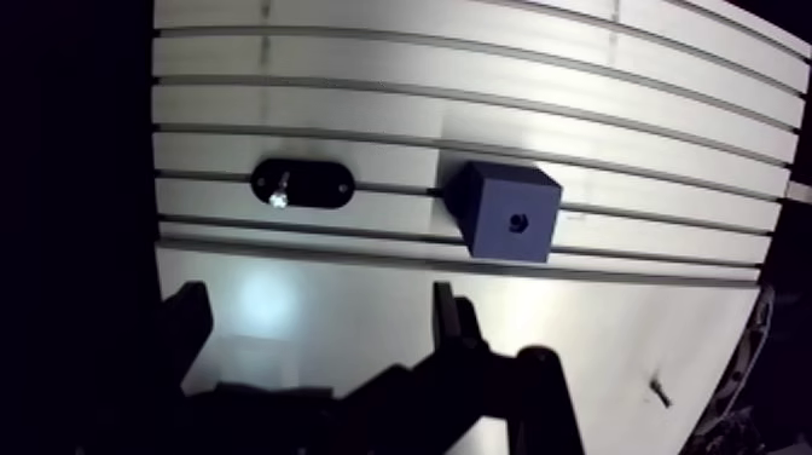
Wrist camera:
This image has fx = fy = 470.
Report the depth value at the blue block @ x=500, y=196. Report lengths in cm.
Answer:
39.4 centimetres.
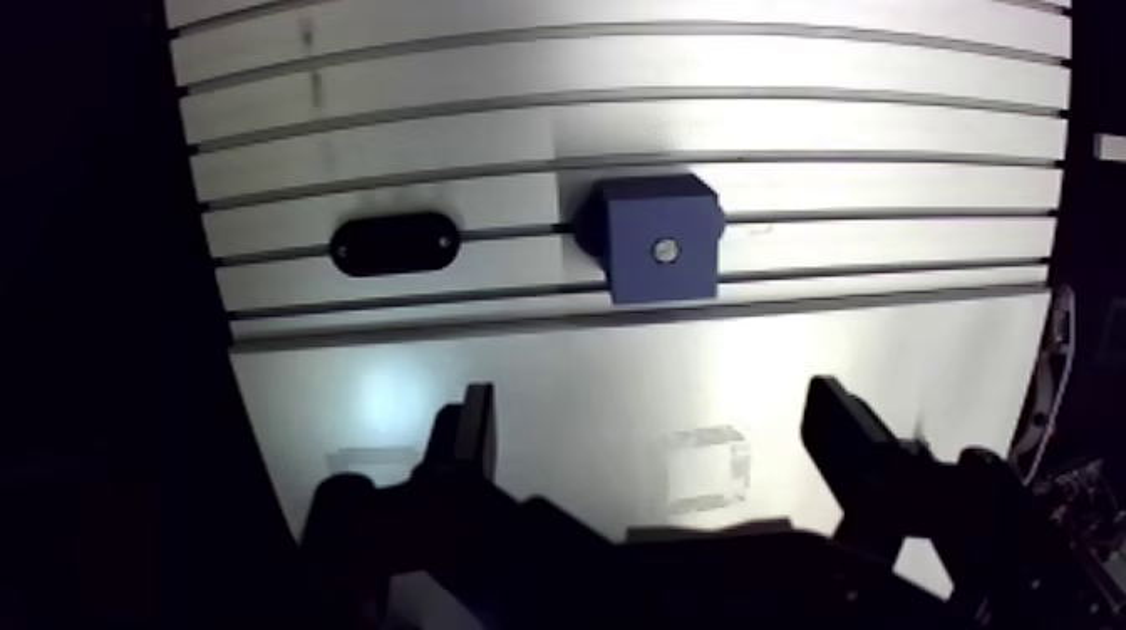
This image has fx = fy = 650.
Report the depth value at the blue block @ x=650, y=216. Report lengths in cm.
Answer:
41.7 centimetres.
